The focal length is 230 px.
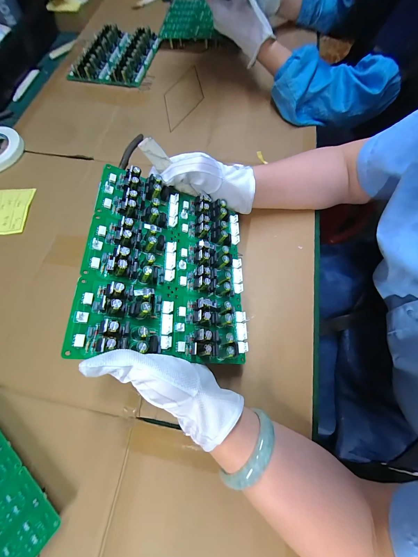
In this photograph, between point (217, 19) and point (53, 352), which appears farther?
point (217, 19)

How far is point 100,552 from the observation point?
23.9 centimetres

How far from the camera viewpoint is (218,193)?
1.012 feet

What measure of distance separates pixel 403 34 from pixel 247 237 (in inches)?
17.28

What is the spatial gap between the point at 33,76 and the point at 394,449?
1.060 metres

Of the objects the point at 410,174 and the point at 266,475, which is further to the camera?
the point at 410,174

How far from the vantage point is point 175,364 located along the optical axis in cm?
20.0

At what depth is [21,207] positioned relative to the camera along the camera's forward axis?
0.399 metres

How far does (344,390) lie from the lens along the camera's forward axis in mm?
388

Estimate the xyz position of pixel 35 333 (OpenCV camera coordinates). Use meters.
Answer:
(-0.242, 0.077, 0.327)

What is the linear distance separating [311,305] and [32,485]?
1.233 ft

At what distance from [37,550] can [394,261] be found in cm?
46.1

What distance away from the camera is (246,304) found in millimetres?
325

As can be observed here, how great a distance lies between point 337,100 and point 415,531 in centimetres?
58.7

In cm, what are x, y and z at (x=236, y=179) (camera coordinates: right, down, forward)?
(3.6, -12.7, 30.1)

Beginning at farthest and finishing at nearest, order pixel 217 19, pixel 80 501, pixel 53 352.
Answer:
pixel 217 19 → pixel 53 352 → pixel 80 501

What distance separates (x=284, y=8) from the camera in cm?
59.5

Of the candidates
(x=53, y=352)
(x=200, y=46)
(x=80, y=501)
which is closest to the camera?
(x=80, y=501)

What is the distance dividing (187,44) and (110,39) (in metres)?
0.192

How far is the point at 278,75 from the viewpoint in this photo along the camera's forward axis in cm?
43.7

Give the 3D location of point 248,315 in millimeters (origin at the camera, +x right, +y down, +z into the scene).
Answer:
(54, 51, 320)

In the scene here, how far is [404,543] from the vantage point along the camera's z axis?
179 millimetres
